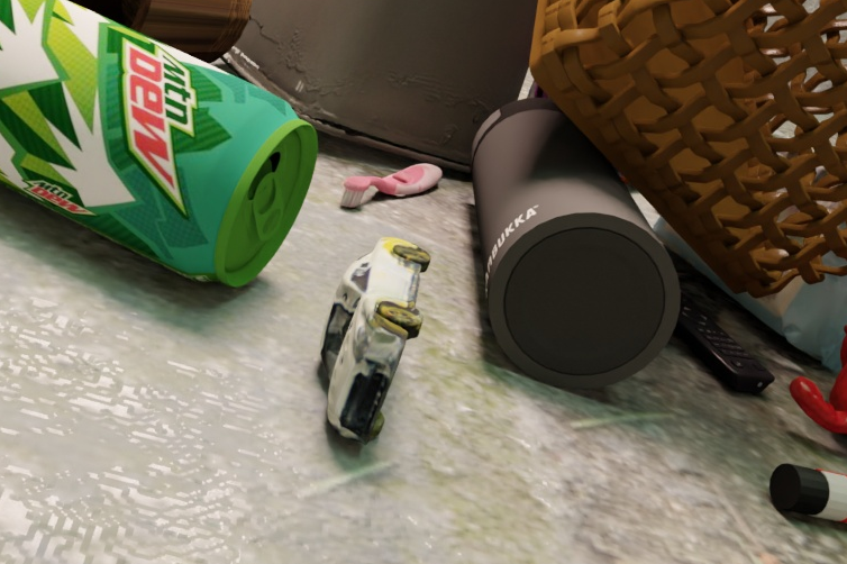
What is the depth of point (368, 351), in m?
0.368
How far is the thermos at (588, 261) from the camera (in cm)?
55.6
